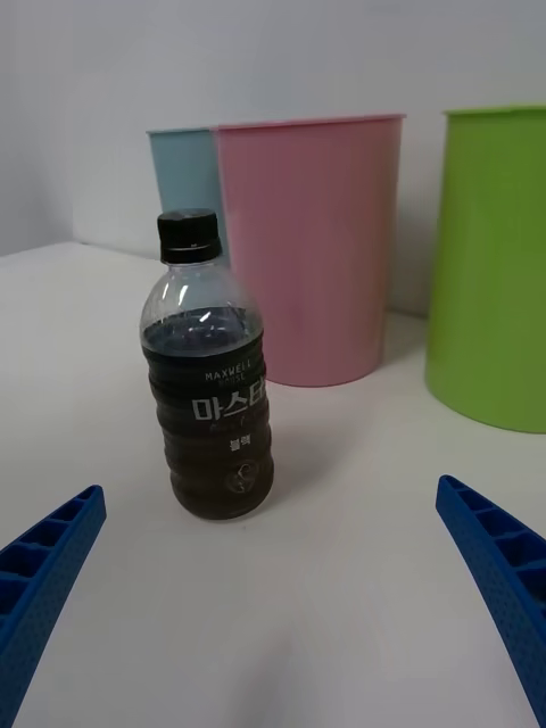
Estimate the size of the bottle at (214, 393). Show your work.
Physical size ≈ 18.3 cm
Edges: (174, 212), (241, 515)
Size in the image = √((241 − 174)² + (515 − 212)²) = 310 px
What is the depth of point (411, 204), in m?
0.50
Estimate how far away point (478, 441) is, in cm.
33.6
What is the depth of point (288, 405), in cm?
39.6
